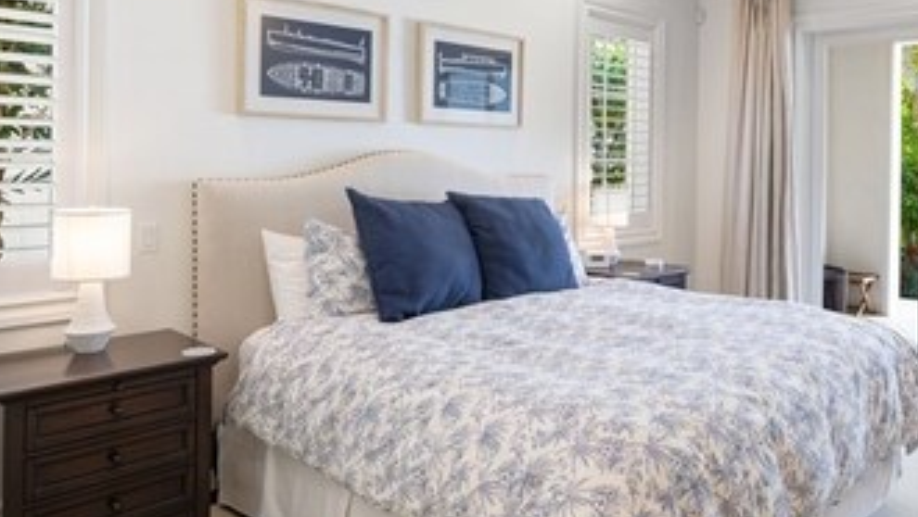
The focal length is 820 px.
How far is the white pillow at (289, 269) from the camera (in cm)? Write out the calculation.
Edges: (283, 232), (291, 320)
Physical span ≈ 34.6 cm
Span in pixels = √((291 - 283)² + (320 - 232)²) = 88 px
Distance = focal length · physical span / span in pixels = 820 · 34.6 / 88 = 322.4 cm
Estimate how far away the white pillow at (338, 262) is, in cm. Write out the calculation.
Edges: (332, 224), (332, 317)
Physical span ≈ 36.8 cm
Span in pixels = 317 - 224 = 93 px
Distance = focal length · physical span / span in pixels = 820 · 36.8 / 93 = 324.5 cm
